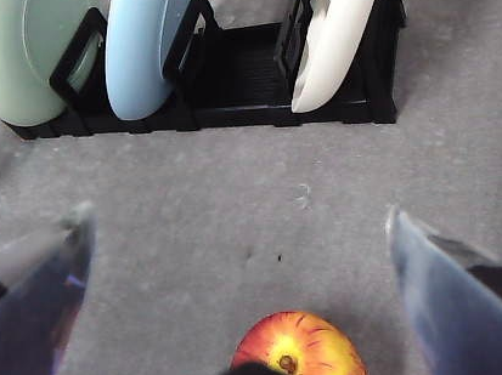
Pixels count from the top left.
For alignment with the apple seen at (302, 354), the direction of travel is right.
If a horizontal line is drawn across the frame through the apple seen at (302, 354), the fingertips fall above it.
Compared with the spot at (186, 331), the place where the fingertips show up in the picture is higher.
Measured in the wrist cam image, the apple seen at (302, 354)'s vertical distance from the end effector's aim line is 147 mm down.
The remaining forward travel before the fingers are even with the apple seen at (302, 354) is 106 mm.
